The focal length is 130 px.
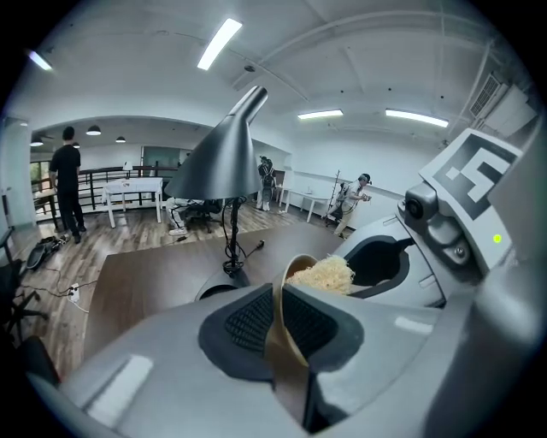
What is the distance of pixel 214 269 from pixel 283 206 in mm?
4443

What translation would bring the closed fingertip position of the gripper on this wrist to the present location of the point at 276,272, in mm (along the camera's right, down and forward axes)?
(-3, 129, 314)

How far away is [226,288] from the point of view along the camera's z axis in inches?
12.29

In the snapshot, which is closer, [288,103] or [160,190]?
[160,190]

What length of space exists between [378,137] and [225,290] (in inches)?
171.54

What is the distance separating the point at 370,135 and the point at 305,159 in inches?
84.06

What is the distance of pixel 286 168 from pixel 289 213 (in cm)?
185.2

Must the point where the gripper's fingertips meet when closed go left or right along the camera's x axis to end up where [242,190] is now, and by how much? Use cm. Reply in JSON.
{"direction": "left", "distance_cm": 4.7}

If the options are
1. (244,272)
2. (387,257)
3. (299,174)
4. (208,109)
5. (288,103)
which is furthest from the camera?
(299,174)

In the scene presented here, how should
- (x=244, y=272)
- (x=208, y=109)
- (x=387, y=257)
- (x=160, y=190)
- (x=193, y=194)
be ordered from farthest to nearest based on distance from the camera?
(x=208, y=109)
(x=160, y=190)
(x=244, y=272)
(x=193, y=194)
(x=387, y=257)

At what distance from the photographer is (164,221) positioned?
1999 mm

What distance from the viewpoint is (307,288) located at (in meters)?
0.096

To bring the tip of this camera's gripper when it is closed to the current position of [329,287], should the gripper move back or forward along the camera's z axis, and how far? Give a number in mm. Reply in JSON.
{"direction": "back", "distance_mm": 20}

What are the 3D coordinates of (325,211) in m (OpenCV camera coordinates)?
(1.579, -0.242, 3.914)

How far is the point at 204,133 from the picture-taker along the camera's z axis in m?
3.206

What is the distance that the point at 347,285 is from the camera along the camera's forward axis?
0.089m

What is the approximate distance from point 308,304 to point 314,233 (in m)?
0.817

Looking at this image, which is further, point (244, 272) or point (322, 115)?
point (322, 115)

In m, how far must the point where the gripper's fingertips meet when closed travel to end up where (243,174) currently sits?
0.132

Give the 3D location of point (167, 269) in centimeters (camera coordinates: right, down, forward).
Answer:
(-33.4, 15.4, 31.6)

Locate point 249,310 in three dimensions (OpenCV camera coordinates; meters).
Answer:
(-0.015, 0.055, 0.068)

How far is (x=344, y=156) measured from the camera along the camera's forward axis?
3264mm

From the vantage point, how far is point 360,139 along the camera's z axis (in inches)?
113.60

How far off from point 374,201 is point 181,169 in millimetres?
3916

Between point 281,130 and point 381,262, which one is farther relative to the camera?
point 281,130

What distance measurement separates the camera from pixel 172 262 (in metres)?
0.350

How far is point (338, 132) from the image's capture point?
10.606 ft
